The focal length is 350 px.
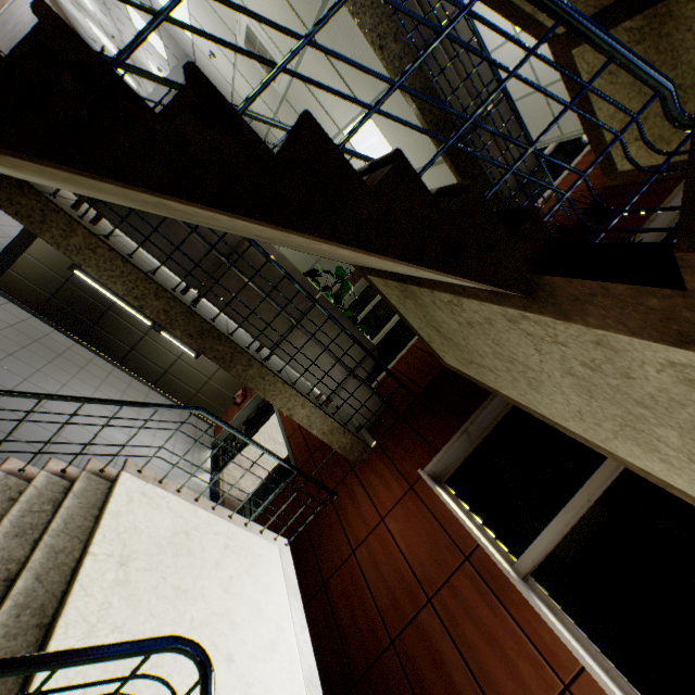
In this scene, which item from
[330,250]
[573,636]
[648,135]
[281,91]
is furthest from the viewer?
[281,91]

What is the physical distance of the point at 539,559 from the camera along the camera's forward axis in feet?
9.39

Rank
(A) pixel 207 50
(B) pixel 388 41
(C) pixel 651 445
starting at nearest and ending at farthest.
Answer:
(C) pixel 651 445
(B) pixel 388 41
(A) pixel 207 50

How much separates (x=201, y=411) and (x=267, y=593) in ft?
6.89

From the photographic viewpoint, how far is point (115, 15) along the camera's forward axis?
9289 mm

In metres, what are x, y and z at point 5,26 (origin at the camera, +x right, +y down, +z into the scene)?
(-12.11, -11.38, 12.32)

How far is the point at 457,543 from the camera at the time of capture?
3260mm

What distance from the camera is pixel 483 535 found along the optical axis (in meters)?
3.30

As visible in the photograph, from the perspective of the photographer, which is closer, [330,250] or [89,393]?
[330,250]

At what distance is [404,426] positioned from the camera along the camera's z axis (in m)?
4.74

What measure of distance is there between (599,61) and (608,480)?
4.46 m

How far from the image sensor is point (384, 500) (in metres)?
4.17

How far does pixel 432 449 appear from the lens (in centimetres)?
416

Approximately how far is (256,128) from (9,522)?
8.64 meters

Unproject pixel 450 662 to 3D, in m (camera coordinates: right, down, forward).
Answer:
(0.80, 2.47, 2.72)

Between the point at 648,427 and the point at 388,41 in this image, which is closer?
the point at 648,427

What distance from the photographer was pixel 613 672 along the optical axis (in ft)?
7.33

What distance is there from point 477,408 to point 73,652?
12.5 feet

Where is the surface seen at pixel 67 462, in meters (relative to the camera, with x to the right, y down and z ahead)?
(-4.44, 1.82, 5.52)

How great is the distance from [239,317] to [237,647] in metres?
3.14

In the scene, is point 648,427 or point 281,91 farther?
point 281,91

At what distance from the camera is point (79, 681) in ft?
6.73

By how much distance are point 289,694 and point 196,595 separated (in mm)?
1151
